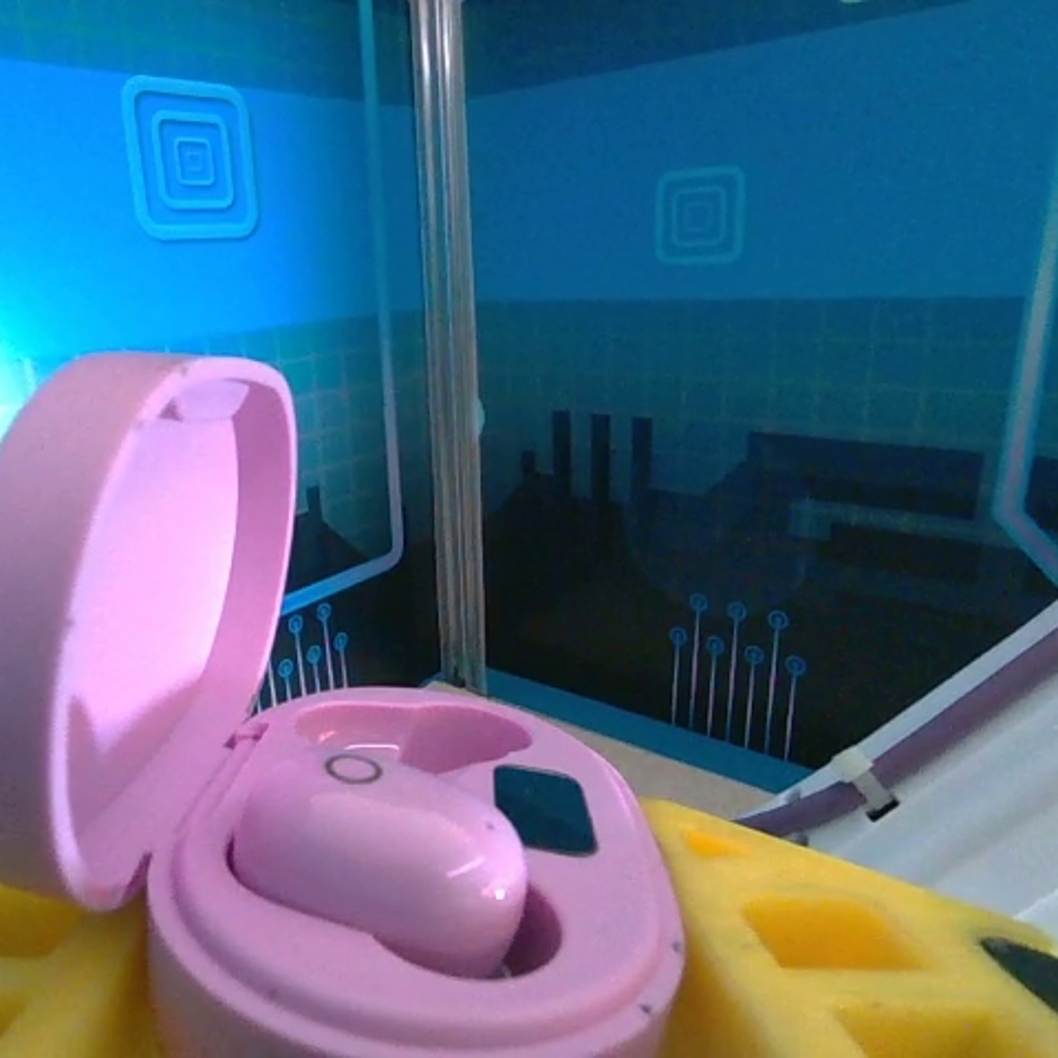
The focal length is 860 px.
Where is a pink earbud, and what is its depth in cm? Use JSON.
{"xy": [366, 843], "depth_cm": 5.8}
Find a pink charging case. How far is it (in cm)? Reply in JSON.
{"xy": [62, 761], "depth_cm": 5.0}
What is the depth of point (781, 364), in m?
0.697
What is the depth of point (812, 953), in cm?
6.6
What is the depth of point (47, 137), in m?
0.581
